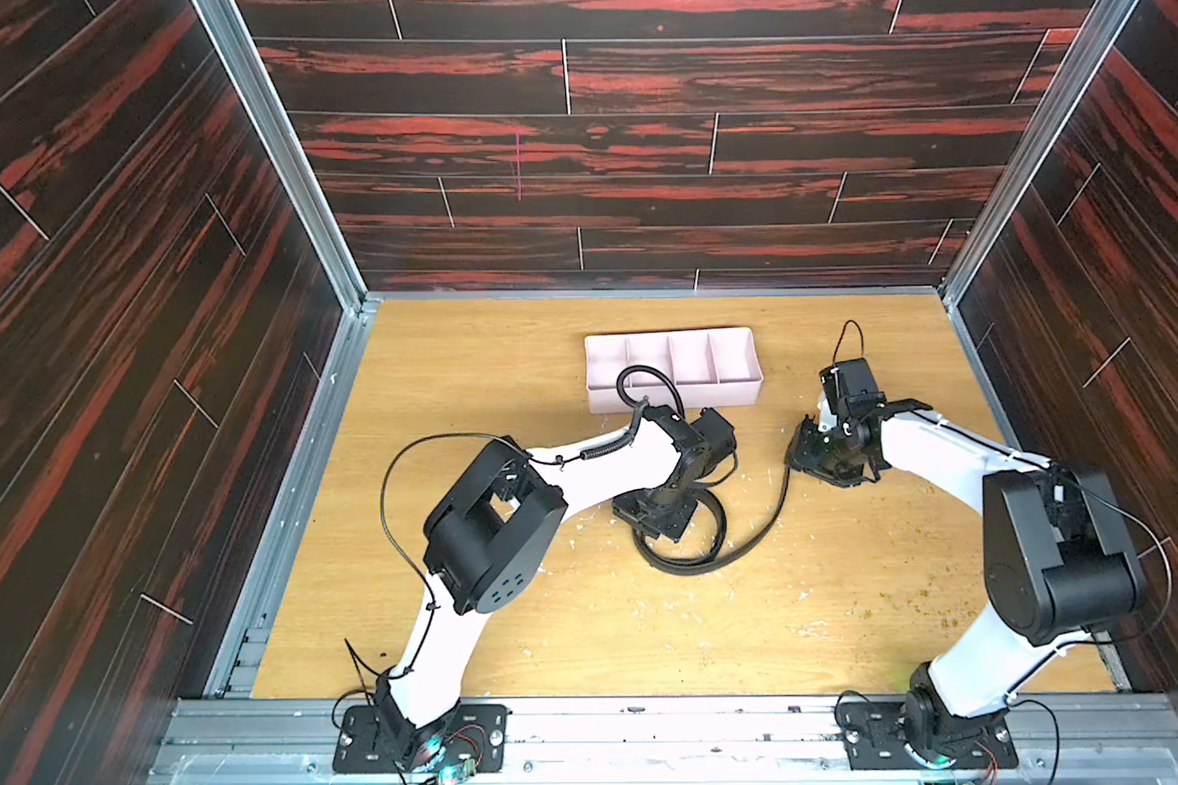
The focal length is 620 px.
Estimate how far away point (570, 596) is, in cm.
86.7
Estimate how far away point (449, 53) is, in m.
0.885
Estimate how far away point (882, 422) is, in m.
0.680
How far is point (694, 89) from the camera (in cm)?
91.6
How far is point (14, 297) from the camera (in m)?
0.568
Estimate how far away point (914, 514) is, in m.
0.933
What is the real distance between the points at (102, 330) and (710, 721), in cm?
83.0
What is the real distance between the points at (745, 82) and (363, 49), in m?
0.549
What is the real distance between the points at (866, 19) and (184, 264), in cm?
95.2
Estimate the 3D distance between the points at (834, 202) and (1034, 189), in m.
0.312
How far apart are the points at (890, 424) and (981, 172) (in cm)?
62.6
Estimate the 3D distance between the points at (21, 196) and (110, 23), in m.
0.237
